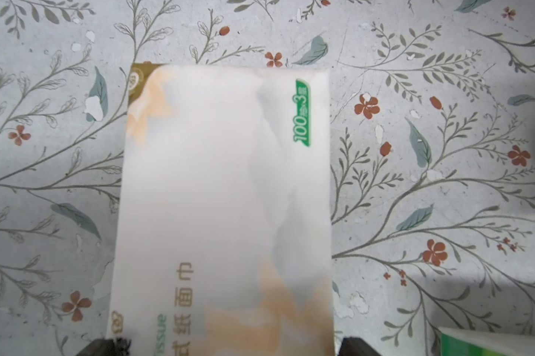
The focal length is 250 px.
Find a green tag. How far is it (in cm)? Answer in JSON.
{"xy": [302, 112], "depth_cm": 10.2}
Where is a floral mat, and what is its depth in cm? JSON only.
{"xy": [473, 221], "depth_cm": 15.3}
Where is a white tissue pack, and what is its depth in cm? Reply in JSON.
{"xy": [227, 229], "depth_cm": 9.4}
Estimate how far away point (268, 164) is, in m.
0.099
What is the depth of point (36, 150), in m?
0.149
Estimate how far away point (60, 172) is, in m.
0.147
